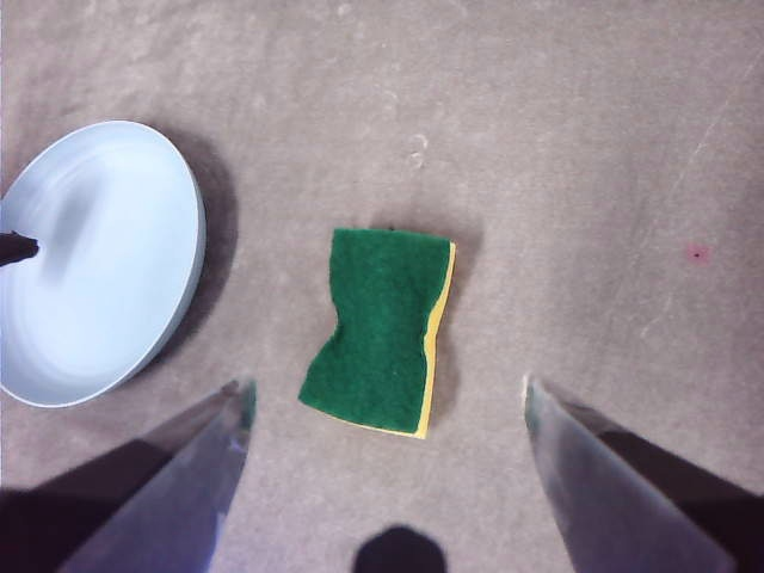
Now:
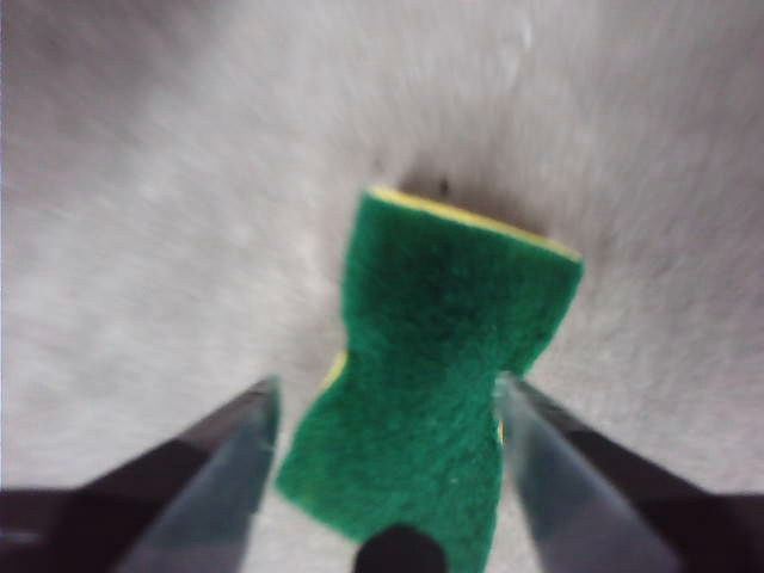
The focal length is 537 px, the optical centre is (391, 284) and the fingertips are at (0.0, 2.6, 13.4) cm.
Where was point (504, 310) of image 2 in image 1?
[412, 274]
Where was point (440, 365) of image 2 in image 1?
[380, 308]
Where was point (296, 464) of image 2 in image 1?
[310, 382]
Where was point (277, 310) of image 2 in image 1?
[303, 318]
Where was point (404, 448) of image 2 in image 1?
[365, 358]
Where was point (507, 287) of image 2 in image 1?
[411, 260]
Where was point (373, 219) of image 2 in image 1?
[339, 240]
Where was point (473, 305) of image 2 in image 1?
[394, 273]
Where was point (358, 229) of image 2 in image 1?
[333, 248]
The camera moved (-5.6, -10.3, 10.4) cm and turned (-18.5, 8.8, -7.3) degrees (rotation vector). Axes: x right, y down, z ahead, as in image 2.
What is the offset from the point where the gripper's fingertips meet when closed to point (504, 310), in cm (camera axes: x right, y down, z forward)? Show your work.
In image 1: (412, 274)
Lens distortion: small
Without the rotation = (412, 274) rotated by (18.5, -8.8, 7.3) degrees = (340, 90)
Parallax in y = 90 − 310 = -220 px
Pixels from centre = 90 − 284 = -194 px
Depth = (focal length × move down − pixels from centre × move ahead) ÷ parallax = (537 × (-10.3) − (-194) × 10.4) ÷ (-220) = (-5531.1 − (-2017.6)) ÷ (-220) = -3513.5 ÷ (-220) = 16.0 cm
Right of the camera = (x − centre x) × depth ÷ focal length = (504 − 391) × 16.0 ÷ 537 = 3.4 cm
Down from the camera = (y − centre y) × depth ÷ focal length = (310 − 284) × 16.0 ÷ 537 = 0.8 cm
From the fingertips = (right, down, depth) − fingertips = (3.4, 0.8, 16.0) − (0.0, 2.6, 13.4) = (3.4, -1.8, 2.6) cm
Between the fingers? no
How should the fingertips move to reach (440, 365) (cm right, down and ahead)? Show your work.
In image 1: (380, 308)
Lens distortion: small
Without the rotation = (380, 308) rotated by (18.5, -8.8, 7.3) degrees = (302, 122)
Parallax in y = 122 − 365 = -243 px
Pixels from centre = 122 − 284 = -162 px
Depth = (focal length × move down − pixels from centre × move ahead) ÷ parallax = (537 × (-10.3) − (-162) × 10.4) ÷ (-243) = (-5531.1 − (-1684.8)) ÷ (-243) = -3846.3 ÷ (-243) = 15.8 cm
Right of the camera = (x − centre x) × depth ÷ focal length = (440 − 391) × 15.8 ÷ 537 = 1.4 cm
Down from the camera = (y − centre y) × depth ÷ focal length = (365 − 284) × 15.8 ÷ 537 = 2.4 cm
From the fingertips = (right, down, depth) − fingertips = (1.4, 2.4, 15.8) − (0.0, 2.6, 13.4) = (1.4, -0.2, 2.4) cm
Between the fingers? no
